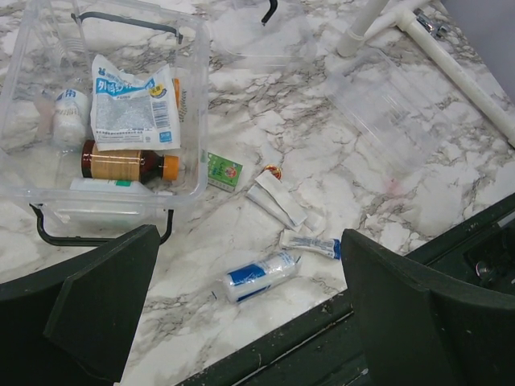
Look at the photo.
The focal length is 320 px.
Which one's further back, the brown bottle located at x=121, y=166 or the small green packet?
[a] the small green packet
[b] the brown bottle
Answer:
a
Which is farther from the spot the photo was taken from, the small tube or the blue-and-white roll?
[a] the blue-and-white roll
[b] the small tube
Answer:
b
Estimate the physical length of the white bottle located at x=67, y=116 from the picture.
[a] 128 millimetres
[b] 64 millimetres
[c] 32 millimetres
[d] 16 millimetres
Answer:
b
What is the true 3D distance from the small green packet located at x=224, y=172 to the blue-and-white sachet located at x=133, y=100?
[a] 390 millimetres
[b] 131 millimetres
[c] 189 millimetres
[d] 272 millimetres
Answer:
b
